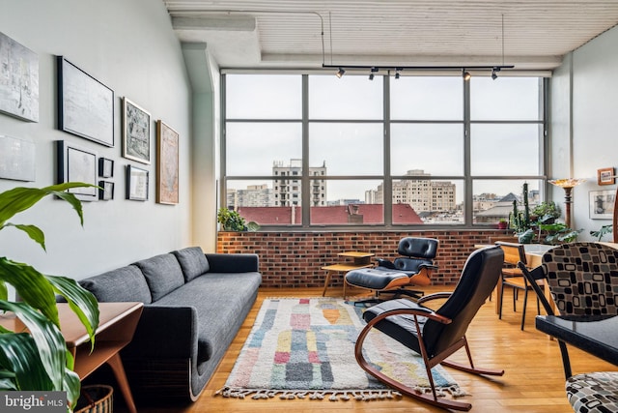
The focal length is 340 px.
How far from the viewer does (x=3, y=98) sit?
5.60 ft

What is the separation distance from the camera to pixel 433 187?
552cm

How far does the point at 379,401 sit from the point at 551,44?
5531 mm

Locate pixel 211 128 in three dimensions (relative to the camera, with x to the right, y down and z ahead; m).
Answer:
(-1.39, -1.12, 4.92)

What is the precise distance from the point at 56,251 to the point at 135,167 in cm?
123

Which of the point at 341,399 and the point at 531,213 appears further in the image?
the point at 531,213

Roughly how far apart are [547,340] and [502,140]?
3.58m

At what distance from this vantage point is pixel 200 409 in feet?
6.49

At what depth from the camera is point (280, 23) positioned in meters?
4.42

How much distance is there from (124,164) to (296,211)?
2.87 m

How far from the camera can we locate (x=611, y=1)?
4.06m

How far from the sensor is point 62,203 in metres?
2.18

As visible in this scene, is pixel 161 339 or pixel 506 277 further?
pixel 506 277

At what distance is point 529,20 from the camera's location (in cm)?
444

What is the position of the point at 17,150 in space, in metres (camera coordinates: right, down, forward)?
(-1.53, -0.29, 1.81)

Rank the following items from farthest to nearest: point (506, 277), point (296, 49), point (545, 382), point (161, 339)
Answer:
point (296, 49) > point (506, 277) > point (545, 382) > point (161, 339)

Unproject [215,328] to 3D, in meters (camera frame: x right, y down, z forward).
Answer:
(-0.61, 0.79, 2.25)

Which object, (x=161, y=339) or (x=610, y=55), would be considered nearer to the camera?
(x=161, y=339)

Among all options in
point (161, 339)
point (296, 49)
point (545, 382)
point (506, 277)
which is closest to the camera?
point (161, 339)

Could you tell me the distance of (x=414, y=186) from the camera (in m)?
5.52

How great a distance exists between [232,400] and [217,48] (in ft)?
14.1

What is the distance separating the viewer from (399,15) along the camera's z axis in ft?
14.1

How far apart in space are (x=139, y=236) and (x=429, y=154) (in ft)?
14.2
